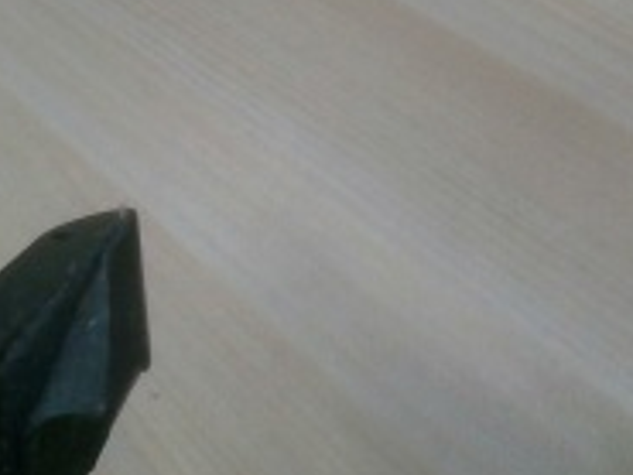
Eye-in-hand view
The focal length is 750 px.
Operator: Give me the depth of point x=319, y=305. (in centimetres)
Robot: Roughly 15 centimetres.
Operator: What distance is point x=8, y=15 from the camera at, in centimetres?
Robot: Depth: 20 centimetres.
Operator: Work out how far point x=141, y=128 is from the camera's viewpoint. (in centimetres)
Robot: That's 18 centimetres.
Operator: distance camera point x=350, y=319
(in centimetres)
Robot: Its depth is about 15 centimetres.
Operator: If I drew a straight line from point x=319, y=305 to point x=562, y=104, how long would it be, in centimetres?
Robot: Looks like 7 centimetres.
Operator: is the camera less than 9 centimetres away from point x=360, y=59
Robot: No
